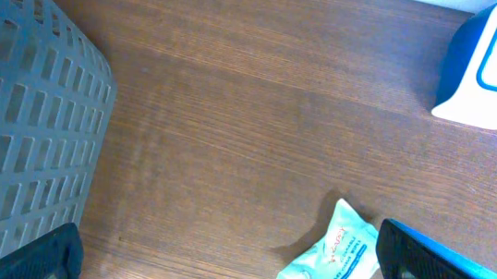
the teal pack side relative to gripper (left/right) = Right.
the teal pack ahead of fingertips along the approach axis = 0.166 metres.
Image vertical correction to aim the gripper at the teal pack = Down.
